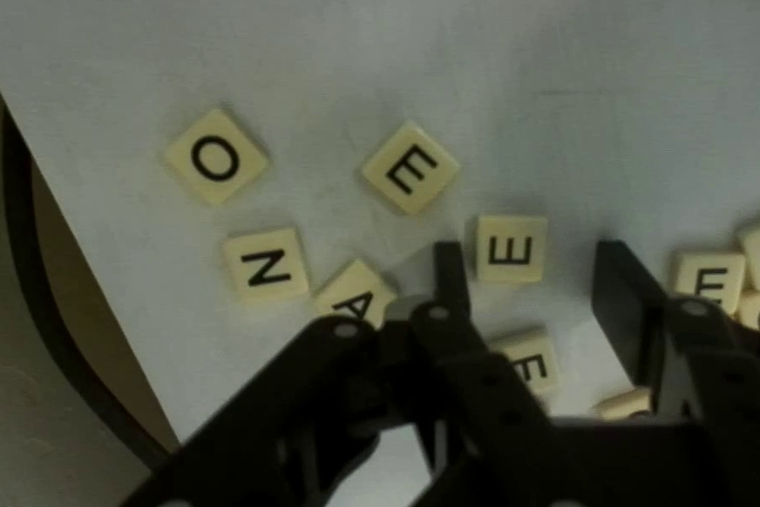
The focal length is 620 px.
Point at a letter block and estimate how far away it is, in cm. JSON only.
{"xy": [264, 255], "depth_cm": 16.4}
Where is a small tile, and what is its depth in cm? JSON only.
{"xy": [411, 169], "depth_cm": 15.7}
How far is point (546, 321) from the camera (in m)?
0.175
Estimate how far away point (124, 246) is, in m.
0.164
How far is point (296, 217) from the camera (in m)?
0.163
